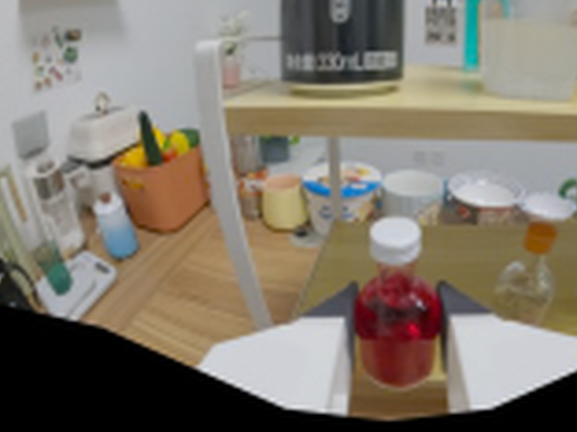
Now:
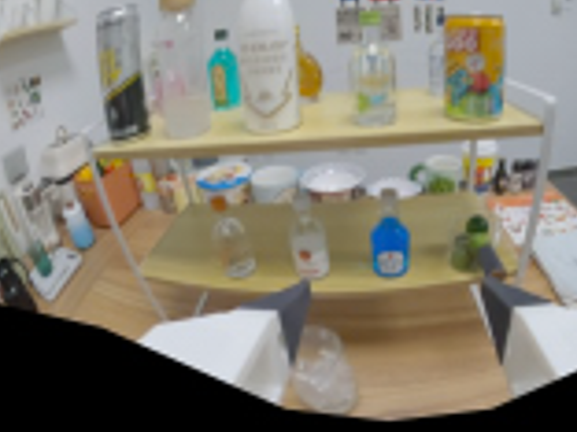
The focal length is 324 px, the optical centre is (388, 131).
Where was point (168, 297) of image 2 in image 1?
hidden
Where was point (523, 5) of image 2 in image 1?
out of view
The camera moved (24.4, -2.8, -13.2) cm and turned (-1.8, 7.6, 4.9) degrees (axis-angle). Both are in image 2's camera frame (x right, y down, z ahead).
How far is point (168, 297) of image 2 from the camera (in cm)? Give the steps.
Same point in image 1: hidden, so can't triangulate
Estimated depth ~ 42.9 cm
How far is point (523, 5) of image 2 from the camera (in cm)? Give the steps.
Same point in image 1: out of view, so can't triangulate
Estimated depth ~ 200.6 cm
